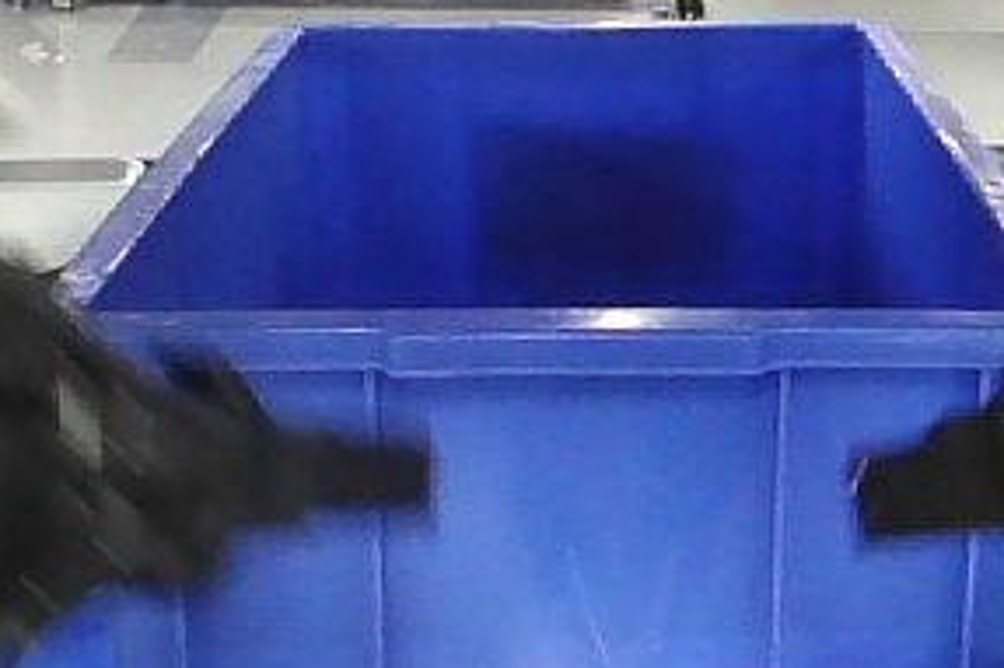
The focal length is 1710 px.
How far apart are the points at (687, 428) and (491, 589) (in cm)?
9.1
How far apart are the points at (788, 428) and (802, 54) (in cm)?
45.3
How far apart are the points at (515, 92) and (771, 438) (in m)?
0.463
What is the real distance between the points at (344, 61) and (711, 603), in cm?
49.6
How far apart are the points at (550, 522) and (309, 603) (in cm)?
8.9
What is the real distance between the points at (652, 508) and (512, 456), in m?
0.051
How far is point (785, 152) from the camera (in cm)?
101.6
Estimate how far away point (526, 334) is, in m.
0.550
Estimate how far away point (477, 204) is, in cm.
102.0
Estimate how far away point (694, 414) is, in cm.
58.0
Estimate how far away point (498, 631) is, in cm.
60.1
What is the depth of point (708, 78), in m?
1.001
